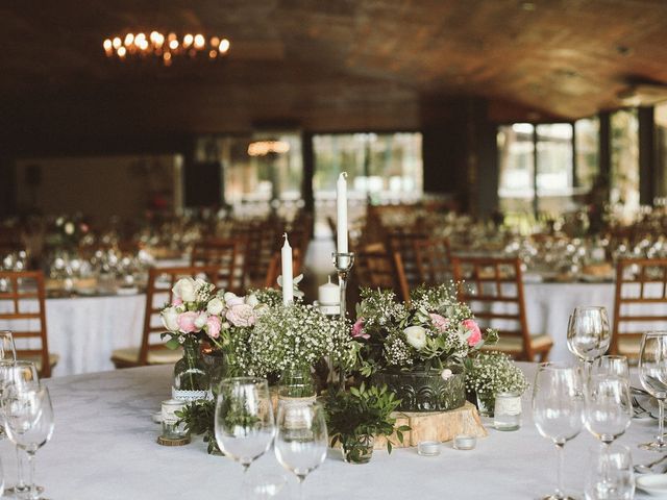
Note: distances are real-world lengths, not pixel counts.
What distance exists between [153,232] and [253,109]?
992 centimetres

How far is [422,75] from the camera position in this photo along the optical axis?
17.6 metres

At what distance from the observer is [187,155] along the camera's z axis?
2203 centimetres

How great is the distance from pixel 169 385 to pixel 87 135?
64.1 ft

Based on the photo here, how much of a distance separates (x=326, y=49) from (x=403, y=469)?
1516cm

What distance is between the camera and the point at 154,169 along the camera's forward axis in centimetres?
2164

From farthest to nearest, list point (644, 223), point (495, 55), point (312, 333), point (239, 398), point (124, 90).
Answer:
point (124, 90) → point (495, 55) → point (644, 223) → point (312, 333) → point (239, 398)

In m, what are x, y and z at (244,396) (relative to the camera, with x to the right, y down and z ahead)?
(-0.14, 0.23, 1.44)

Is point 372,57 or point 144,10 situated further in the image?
point 372,57

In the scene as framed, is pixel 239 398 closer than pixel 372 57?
Yes

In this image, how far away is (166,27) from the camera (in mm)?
13328

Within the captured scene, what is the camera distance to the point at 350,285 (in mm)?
7961

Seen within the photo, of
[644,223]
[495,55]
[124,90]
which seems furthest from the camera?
[124,90]

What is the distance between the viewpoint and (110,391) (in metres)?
2.68

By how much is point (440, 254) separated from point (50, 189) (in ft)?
53.0

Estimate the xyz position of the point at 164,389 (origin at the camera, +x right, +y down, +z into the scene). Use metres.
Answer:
(-0.50, 0.41, 2.70)

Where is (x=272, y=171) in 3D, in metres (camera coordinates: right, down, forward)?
(-1.51, -1.95, 22.78)

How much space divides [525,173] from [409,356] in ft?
67.4

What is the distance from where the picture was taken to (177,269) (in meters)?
4.45

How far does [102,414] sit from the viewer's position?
7.86ft

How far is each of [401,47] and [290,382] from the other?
13863mm

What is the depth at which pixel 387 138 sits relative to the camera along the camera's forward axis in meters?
23.3

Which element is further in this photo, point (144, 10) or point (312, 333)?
point (144, 10)
